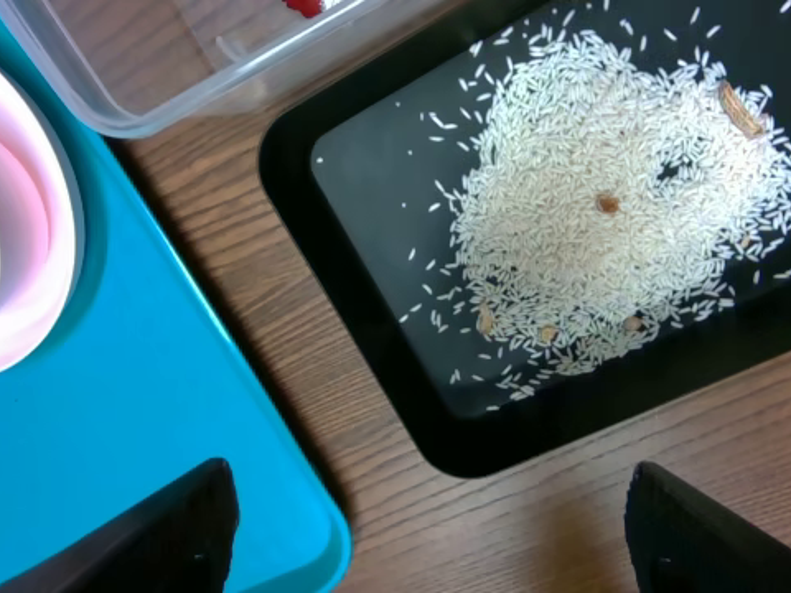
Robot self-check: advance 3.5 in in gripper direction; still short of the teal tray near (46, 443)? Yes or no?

Yes.

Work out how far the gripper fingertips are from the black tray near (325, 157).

20 cm.

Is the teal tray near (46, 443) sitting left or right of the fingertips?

Left.

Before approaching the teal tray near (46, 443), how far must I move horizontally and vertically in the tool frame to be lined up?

23 cm to the left, then 14 cm down.

